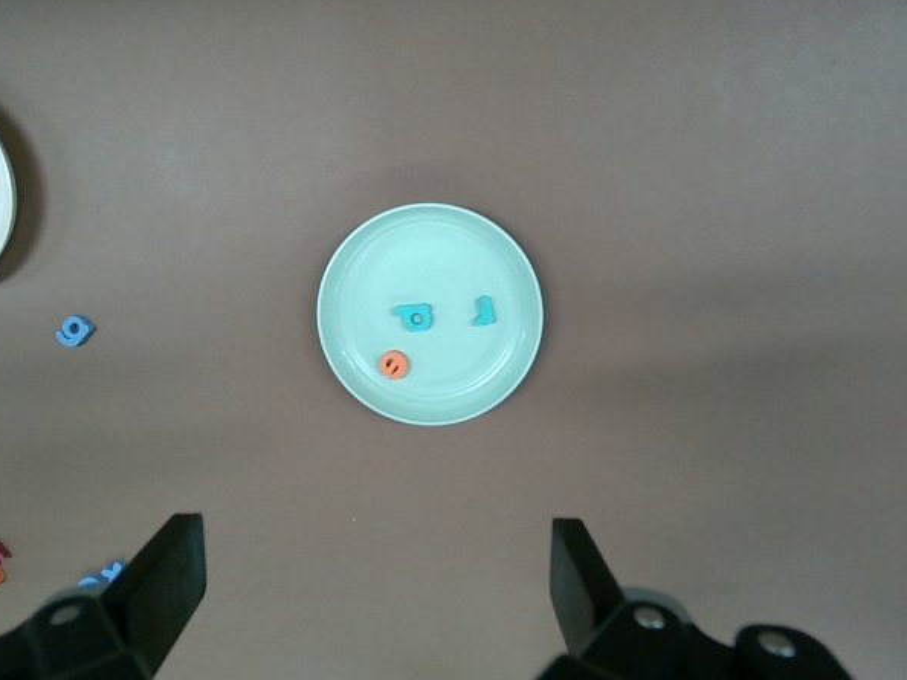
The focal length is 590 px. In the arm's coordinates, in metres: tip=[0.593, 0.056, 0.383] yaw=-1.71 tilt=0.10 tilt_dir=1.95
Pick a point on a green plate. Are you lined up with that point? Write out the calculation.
Green plate: pixel (432, 239)
Going straight down, the gripper lands at: (443, 311)
Offset right in the picture ≈ -0.008 m
Offset up in the picture ≈ 0.066 m
Picture right, in the arm's axes = (cos(yaw), sin(yaw)) = (cos(-1.71), sin(-1.71)) = (-0.139, -0.990)
Picture up, in the arm's axes = (-sin(yaw), cos(yaw)) = (0.990, -0.139)
Move = offset right * picture right + offset up * picture up = -0.008 * (-0.139, -0.990) + 0.066 * (0.990, -0.139) = (0.066, -0.001) m
New position = tip + move = (0.593, 0.056) + (0.066, -0.001) = (0.659, 0.055) m
Length of the move = sqrt(0.066^2 + (-0.001)^2) = 0.066 m
Lined up (within 0.02 m)? 0.066 >= 0.02, so no
